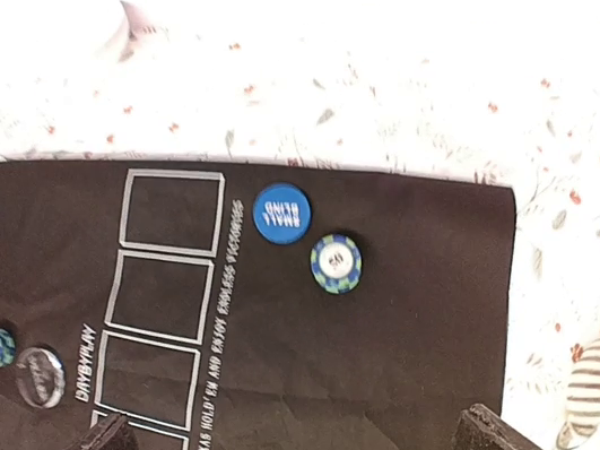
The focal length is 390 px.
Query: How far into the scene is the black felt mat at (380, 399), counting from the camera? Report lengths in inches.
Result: Roughly 10.9 inches from the viewpoint.
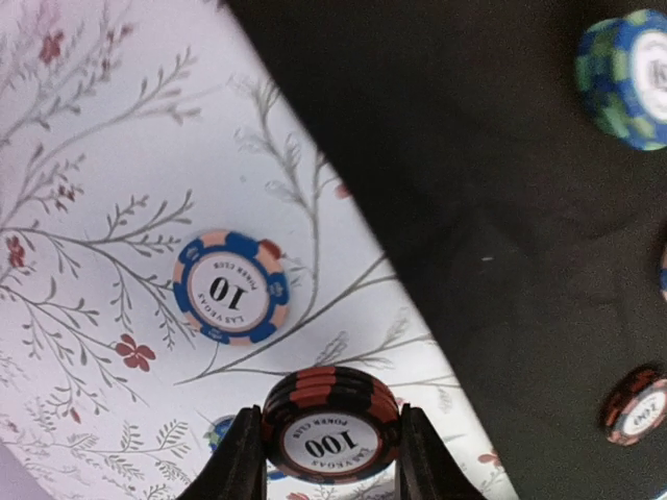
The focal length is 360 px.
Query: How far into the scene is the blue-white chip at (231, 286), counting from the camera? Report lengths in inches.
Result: Roughly 4.4 inches from the viewpoint.
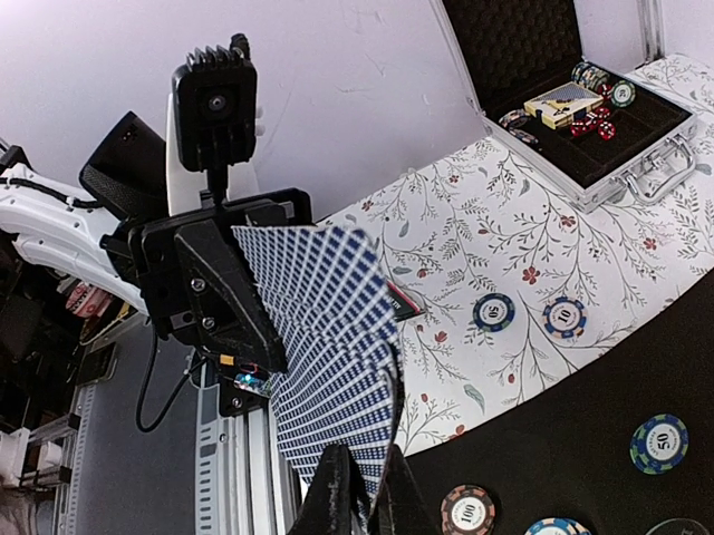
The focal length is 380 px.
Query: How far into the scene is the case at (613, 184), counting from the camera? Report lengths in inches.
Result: Roughly 12.6 inches from the viewpoint.
